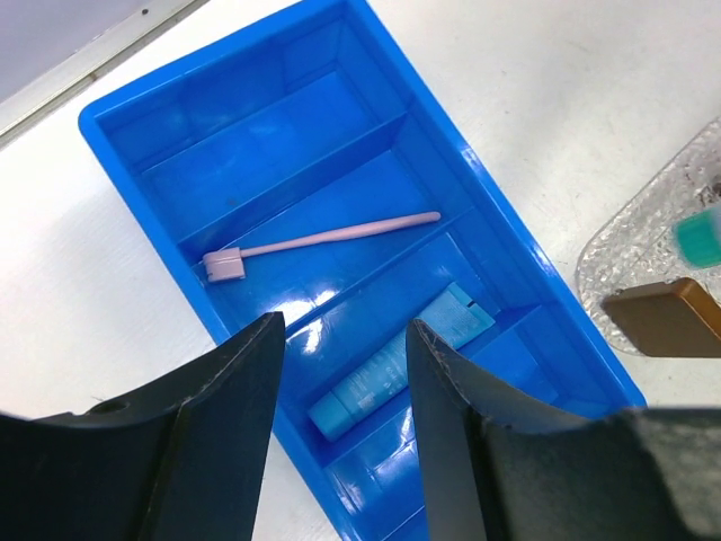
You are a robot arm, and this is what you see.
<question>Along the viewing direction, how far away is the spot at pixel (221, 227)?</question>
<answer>29.0 cm</answer>
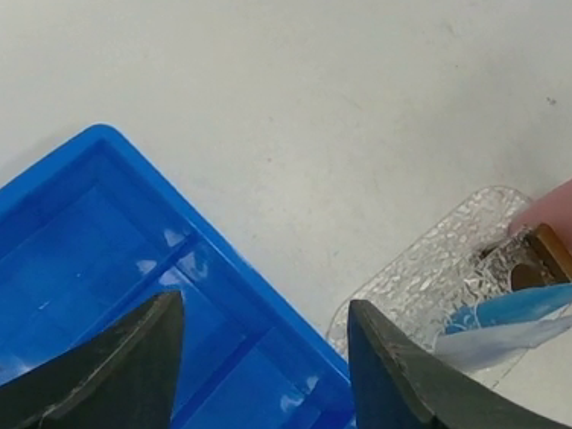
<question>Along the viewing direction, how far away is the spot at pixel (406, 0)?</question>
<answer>63.9 cm</answer>
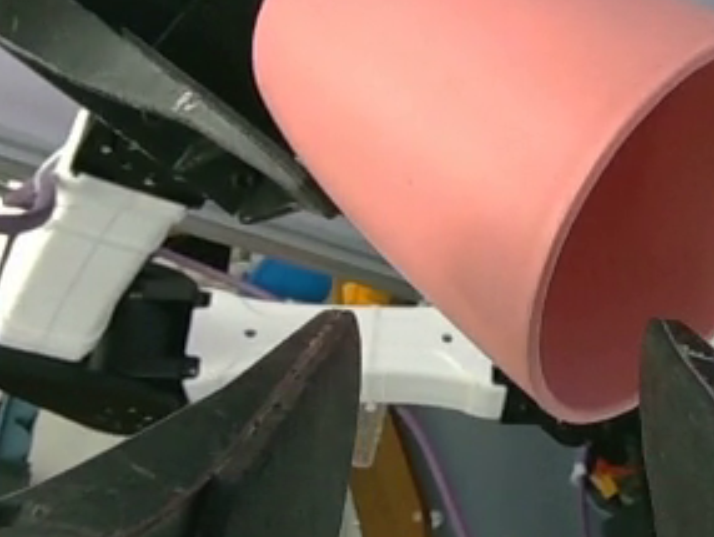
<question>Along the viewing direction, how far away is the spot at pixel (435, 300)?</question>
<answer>18.2 cm</answer>
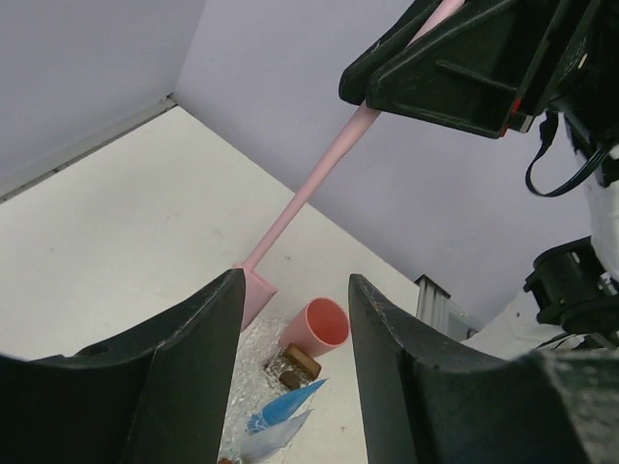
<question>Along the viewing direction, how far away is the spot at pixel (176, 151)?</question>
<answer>75.5 cm</answer>
